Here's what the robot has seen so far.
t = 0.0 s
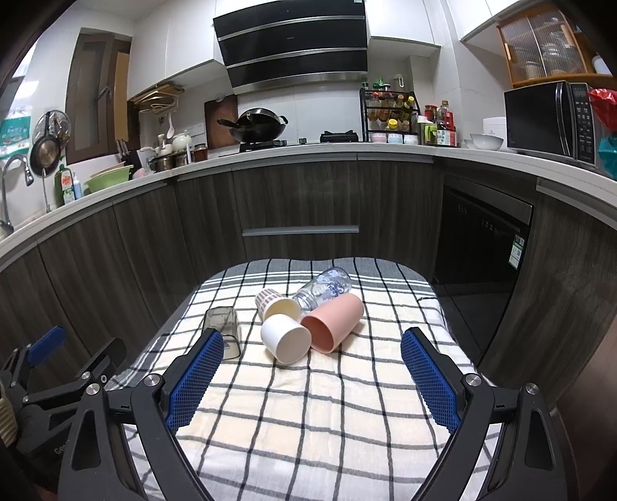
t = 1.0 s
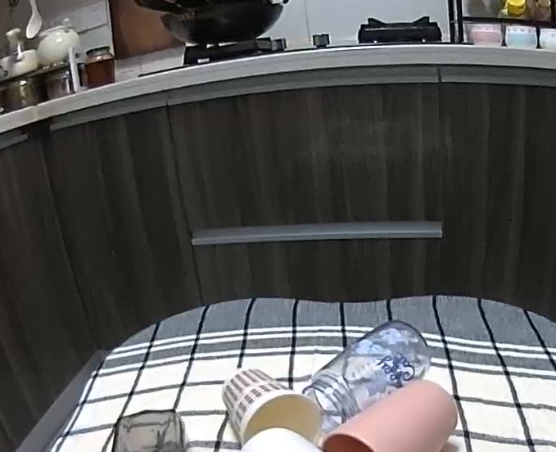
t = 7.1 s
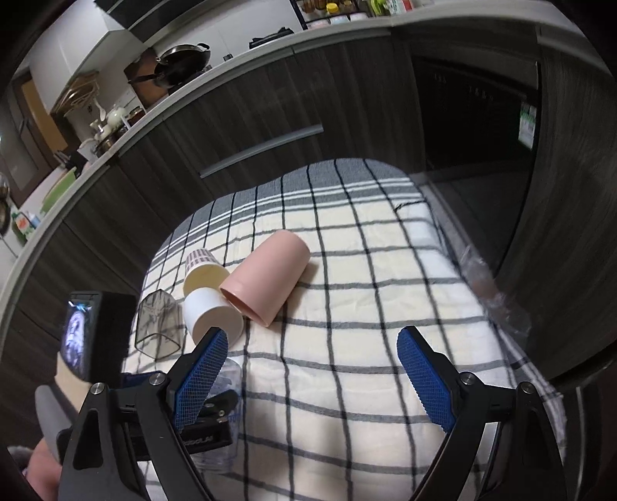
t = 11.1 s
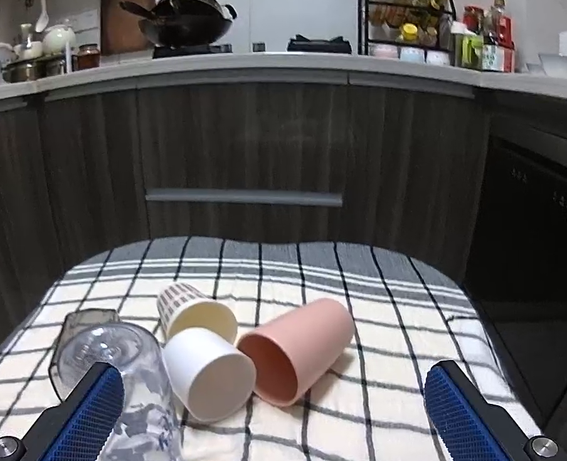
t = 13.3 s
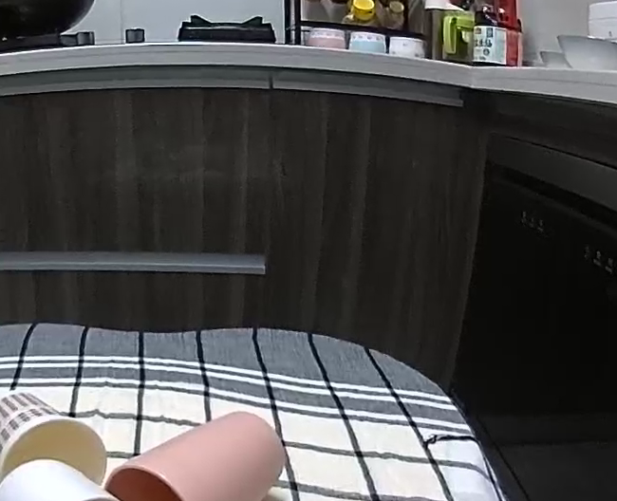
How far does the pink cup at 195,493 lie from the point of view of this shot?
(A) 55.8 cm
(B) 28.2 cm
(B) 28.2 cm
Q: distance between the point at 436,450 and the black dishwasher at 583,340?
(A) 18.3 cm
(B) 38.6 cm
(B) 38.6 cm
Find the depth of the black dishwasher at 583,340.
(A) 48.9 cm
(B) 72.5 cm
(B) 72.5 cm
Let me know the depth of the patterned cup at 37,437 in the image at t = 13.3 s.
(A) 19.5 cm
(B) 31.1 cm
(B) 31.1 cm
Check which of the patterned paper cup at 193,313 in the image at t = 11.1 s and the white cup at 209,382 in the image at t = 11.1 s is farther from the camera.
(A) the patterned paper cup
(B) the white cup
(A) the patterned paper cup
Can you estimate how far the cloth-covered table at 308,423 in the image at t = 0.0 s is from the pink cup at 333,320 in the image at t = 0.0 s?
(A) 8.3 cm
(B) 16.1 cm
(B) 16.1 cm
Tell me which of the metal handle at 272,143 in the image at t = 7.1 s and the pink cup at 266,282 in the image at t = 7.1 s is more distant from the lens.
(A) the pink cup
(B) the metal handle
(B) the metal handle
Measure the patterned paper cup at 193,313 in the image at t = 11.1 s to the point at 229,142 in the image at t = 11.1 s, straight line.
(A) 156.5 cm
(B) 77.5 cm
(B) 77.5 cm
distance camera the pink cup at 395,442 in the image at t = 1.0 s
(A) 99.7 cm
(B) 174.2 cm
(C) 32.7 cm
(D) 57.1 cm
(C) 32.7 cm
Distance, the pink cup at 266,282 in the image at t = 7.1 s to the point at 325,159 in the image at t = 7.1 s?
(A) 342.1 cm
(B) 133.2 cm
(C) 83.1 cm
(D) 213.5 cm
(C) 83.1 cm
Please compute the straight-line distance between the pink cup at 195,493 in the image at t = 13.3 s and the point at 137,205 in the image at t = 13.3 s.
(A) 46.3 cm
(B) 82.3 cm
(B) 82.3 cm
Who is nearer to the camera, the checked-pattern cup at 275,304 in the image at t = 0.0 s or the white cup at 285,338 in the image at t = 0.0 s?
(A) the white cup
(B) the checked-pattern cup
(A) the white cup
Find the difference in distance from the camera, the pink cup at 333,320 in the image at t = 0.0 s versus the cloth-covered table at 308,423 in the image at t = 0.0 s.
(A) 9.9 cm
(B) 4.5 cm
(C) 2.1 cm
(A) 9.9 cm
